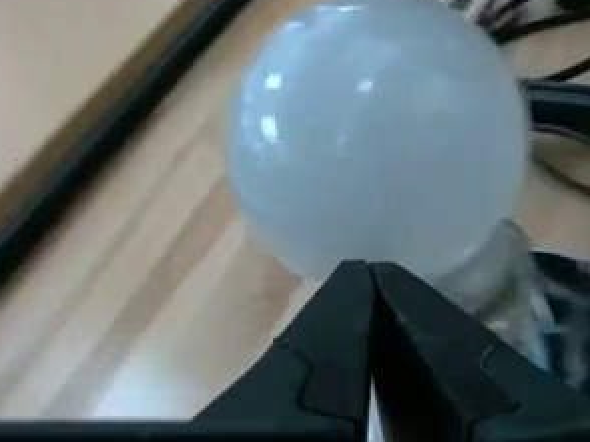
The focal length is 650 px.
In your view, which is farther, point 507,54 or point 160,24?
point 160,24

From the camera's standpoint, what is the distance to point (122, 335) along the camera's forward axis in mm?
317

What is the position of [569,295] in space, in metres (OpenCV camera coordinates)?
(0.090, 0.024, 0.211)

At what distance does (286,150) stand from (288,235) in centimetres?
1.6

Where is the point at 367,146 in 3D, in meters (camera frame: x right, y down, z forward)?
(0.012, -0.013, 0.108)

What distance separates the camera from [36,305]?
0.362m

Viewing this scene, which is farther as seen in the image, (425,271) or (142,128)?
(142,128)

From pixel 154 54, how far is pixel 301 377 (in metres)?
0.495

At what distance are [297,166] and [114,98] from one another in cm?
42.7

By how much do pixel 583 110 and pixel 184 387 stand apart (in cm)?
20.6

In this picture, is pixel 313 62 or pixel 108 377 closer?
pixel 313 62

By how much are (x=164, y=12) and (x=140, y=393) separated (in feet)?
1.177

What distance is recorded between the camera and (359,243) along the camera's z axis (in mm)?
114

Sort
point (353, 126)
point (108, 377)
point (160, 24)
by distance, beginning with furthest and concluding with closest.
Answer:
point (160, 24), point (108, 377), point (353, 126)

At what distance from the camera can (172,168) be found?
1.281 feet

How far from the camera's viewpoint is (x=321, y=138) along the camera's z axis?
0.109 metres

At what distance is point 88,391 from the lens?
30.3 centimetres

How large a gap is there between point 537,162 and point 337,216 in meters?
0.188

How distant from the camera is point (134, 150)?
42.4cm

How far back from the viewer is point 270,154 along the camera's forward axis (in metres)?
0.114

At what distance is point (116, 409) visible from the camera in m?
0.289

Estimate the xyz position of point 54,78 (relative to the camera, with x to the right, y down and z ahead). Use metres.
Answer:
(-0.204, -0.122, 0.545)

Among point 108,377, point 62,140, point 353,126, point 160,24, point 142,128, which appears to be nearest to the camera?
point 353,126
